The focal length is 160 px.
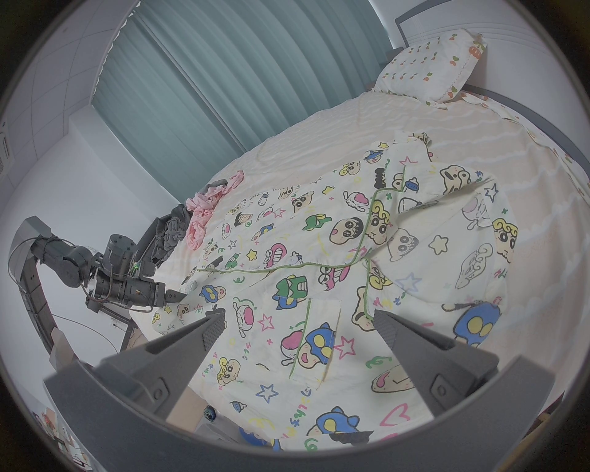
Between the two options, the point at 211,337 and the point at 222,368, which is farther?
the point at 222,368

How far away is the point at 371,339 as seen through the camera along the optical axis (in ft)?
0.378

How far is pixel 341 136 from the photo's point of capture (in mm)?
447

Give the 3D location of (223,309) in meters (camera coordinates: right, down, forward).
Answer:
(-0.119, 0.121, 0.238)

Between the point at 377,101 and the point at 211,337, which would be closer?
the point at 211,337

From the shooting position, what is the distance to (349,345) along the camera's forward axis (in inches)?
4.99

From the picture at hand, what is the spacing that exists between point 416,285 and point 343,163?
0.297 meters

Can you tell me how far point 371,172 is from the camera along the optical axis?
10.01 inches

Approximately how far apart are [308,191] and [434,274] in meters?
0.256

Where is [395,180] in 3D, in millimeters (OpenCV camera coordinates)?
(129, -71, 177)

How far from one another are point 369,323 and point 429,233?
0.117 meters

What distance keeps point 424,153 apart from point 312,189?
205 mm

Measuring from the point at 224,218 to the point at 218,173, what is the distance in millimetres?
1186

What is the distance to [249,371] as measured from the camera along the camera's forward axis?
15.7 centimetres

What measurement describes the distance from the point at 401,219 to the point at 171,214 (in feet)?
3.139

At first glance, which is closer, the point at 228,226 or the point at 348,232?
the point at 348,232

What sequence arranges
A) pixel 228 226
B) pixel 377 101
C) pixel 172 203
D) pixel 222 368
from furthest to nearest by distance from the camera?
pixel 172 203 → pixel 377 101 → pixel 228 226 → pixel 222 368

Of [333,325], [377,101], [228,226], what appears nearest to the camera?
[333,325]

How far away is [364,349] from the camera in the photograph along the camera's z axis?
11.5cm

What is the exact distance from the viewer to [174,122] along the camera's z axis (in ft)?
4.182

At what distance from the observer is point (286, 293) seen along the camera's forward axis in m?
0.205

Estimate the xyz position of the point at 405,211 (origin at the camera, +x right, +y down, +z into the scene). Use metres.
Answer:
(0.135, -0.031, 0.169)

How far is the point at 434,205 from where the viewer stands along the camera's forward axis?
16.1cm
